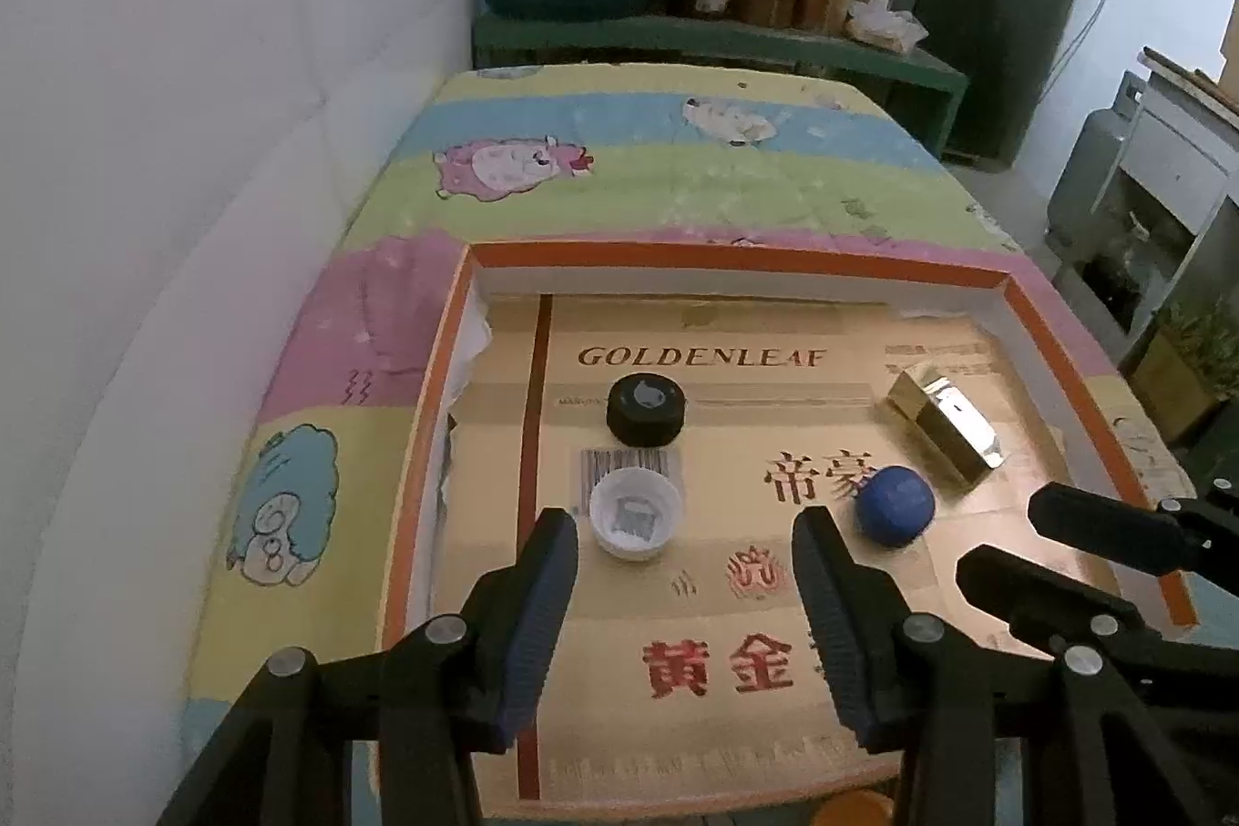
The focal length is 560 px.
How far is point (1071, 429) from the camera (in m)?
0.237
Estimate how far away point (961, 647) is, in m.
0.070
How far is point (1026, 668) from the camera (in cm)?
6.8
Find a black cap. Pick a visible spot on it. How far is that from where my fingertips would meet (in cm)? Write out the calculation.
Where the fingertips would meet: at (686, 520), depth ≈ 13.1 cm
Black cap: at (647, 402), depth ≈ 20.9 cm
Ahead = object depth − fingertip depth = 20.9 − 13.1 = 7.8 cm
Right of the fingertips ≈ -1.5 cm
Down from the fingertips ≈ -2.4 cm
Straight-line distance = √(ahead² + right² + down²) = √(7.8² + (-1.5)² + (-2.4)²) = 8.3 cm
